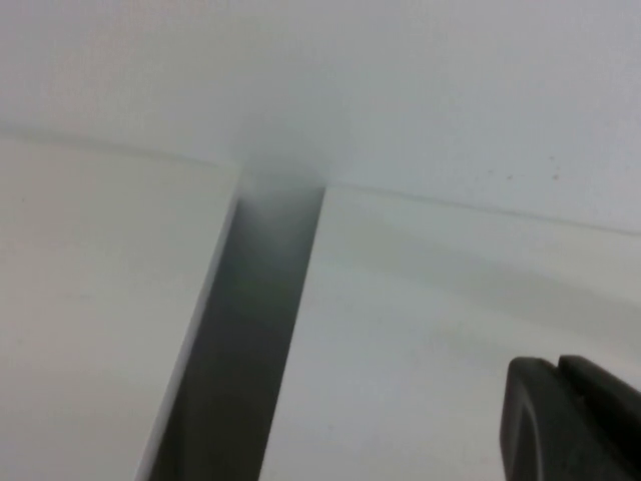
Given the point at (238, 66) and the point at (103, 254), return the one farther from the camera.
The point at (238, 66).
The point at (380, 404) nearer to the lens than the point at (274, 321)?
Yep
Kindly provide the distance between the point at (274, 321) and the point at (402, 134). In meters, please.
Estimated: 0.292 m.
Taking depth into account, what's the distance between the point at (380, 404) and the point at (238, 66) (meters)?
Close to 0.355 m.
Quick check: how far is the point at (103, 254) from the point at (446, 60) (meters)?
roughly 0.347 m
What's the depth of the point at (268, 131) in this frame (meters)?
Estimated at 0.615 m.
